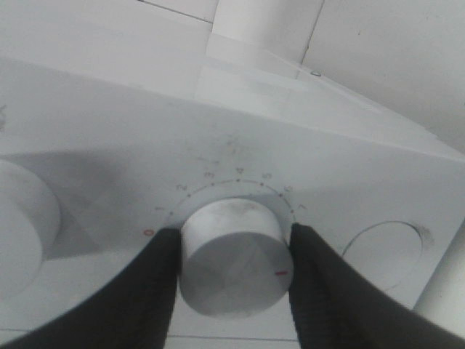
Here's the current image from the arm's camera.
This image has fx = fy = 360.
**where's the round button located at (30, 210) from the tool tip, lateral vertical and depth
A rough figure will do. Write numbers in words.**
Five centimetres to the left, then three centimetres up, then two centimetres back.

